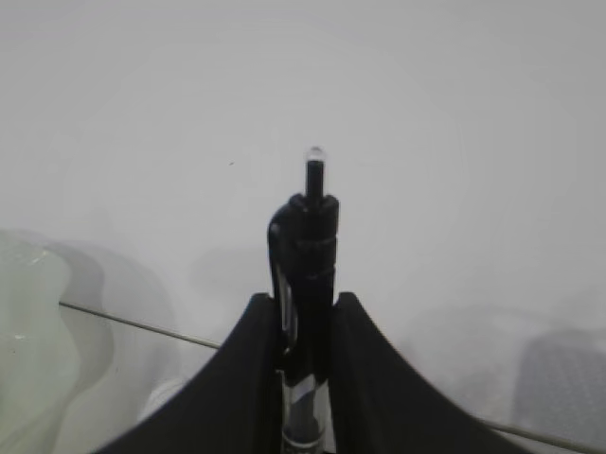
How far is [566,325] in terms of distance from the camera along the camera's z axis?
29.8 centimetres

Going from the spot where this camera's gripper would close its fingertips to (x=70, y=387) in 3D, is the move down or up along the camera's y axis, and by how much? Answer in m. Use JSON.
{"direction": "down", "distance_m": 0.064}

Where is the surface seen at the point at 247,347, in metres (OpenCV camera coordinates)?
(-0.011, 0.026, 0.089)

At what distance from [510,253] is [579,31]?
14.37 inches

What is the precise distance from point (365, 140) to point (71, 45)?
410 millimetres

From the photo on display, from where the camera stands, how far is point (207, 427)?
2.55 inches

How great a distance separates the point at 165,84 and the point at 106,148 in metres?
0.12

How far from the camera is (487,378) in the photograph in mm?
277

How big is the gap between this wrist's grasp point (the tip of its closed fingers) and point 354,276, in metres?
0.21

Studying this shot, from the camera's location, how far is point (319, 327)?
0.11 metres

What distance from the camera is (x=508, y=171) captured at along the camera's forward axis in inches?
15.62

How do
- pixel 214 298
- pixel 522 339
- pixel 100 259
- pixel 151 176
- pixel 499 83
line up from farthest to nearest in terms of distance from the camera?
1. pixel 499 83
2. pixel 151 176
3. pixel 100 259
4. pixel 214 298
5. pixel 522 339

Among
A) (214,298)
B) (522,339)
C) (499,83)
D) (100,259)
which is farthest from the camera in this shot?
(499,83)

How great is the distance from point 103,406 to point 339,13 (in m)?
0.53

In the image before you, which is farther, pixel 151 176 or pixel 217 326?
pixel 151 176

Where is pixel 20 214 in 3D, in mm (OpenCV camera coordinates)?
(-237, 4, 390)

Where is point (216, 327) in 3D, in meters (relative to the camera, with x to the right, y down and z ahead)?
(-0.058, 0.079, 0.309)

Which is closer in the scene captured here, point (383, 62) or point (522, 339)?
point (522, 339)

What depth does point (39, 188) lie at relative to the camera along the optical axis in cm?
41.0

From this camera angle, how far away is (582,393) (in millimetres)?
268

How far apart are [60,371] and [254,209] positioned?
0.18m

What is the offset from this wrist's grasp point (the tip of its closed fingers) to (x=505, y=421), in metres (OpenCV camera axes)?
(0.113, 0.093, 0.139)

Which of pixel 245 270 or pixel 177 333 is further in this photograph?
pixel 245 270

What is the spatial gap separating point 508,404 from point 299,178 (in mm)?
229

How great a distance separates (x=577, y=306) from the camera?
0.31m

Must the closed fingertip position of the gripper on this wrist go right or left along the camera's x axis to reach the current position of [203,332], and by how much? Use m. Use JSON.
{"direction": "left", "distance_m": 0.066}

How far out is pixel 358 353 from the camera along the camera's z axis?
3.42 inches
